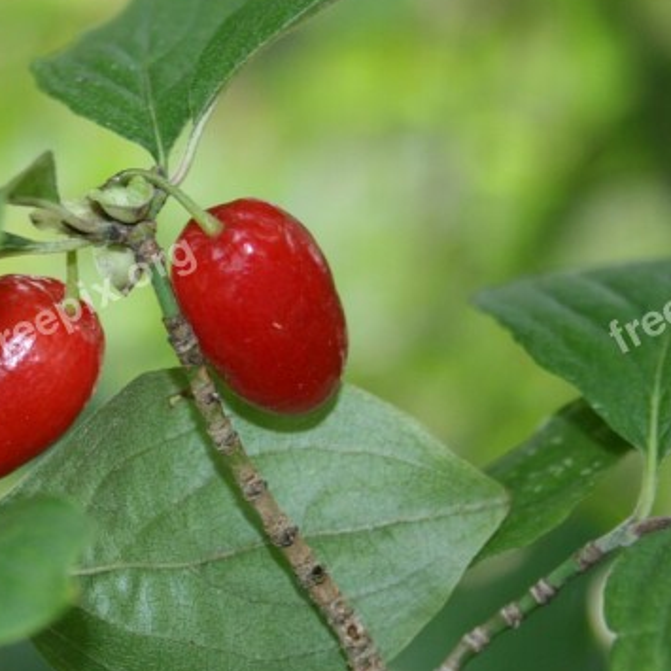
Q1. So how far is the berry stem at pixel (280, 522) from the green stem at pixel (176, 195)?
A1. 24 millimeters

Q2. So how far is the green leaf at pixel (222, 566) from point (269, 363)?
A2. 17 millimeters

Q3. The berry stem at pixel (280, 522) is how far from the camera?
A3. 165 millimeters

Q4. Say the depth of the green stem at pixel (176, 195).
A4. 159 millimeters

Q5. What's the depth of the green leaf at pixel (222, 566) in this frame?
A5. 174 millimeters

